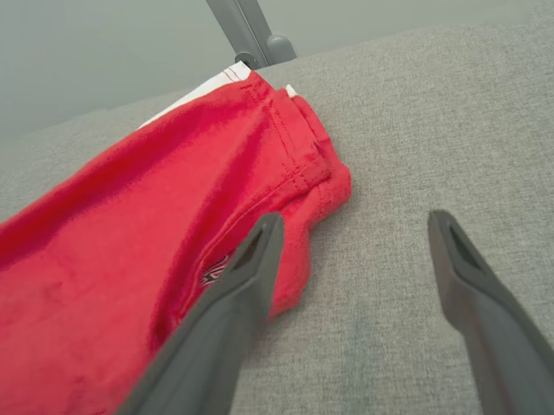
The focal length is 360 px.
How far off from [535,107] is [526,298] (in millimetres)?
111

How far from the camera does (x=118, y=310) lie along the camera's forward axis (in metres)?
0.176

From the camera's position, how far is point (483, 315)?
68 mm

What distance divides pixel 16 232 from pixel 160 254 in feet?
0.317

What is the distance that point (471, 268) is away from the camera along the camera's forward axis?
7.9cm

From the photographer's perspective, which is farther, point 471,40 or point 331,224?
point 471,40

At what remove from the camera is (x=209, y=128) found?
0.792ft

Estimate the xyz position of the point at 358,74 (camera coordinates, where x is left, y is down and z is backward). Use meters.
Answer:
(-0.058, -0.095, -0.253)

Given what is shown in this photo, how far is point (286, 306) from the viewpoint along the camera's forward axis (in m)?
0.158

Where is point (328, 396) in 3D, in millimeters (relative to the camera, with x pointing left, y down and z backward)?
(-19, 71, -137)

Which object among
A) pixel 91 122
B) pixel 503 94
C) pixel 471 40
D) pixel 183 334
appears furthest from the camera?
pixel 91 122

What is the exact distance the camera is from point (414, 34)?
0.862 feet

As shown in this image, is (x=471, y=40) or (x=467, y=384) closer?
(x=467, y=384)

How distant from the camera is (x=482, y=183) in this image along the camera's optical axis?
0.160 metres

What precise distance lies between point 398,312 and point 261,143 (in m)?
0.119

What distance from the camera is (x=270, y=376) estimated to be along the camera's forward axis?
5.90 inches

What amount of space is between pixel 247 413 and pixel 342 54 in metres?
0.249

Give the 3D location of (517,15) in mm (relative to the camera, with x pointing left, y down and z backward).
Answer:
(-176, -142, -235)

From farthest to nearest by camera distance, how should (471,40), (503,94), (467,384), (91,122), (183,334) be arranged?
1. (91,122)
2. (471,40)
3. (503,94)
4. (467,384)
5. (183,334)

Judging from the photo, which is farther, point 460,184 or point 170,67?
point 170,67

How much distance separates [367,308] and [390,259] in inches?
0.96

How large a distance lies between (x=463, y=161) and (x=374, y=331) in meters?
0.096

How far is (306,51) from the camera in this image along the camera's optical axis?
24.40 inches
